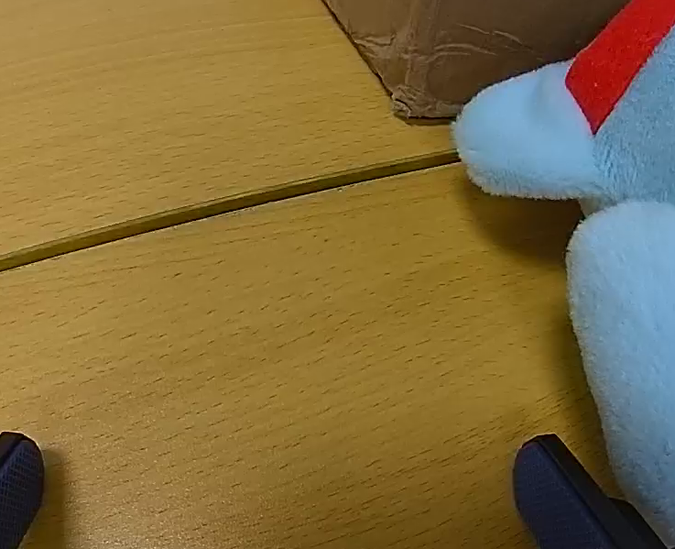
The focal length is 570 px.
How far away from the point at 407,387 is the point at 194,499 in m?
0.06

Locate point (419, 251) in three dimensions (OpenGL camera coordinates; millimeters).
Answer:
(23, 6, -159)

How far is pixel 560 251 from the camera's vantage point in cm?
16.4

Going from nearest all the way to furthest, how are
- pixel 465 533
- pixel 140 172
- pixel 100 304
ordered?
pixel 465 533 < pixel 100 304 < pixel 140 172

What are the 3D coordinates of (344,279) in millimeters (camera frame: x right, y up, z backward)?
(2, -1, -152)

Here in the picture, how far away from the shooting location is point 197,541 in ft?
0.35

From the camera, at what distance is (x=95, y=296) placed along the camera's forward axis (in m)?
0.14

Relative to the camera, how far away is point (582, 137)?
0.401ft

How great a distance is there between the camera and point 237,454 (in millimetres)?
121

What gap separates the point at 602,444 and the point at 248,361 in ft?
0.30

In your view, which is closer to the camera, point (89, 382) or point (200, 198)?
point (89, 382)

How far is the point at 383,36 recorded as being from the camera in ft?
0.59

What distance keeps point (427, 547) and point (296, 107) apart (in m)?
0.15

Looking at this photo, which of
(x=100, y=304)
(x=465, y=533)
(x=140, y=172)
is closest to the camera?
(x=465, y=533)

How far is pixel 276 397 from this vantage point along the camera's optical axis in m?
0.13

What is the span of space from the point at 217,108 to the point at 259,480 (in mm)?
132

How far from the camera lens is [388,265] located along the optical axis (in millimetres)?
156

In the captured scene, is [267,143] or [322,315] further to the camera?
[267,143]

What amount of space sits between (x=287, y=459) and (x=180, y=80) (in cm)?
15.1

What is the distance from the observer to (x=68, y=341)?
0.437 ft

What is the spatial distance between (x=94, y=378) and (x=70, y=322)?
0.062 ft

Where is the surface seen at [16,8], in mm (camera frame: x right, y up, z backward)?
(-170, 145, -242)

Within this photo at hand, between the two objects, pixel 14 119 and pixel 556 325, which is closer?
pixel 556 325
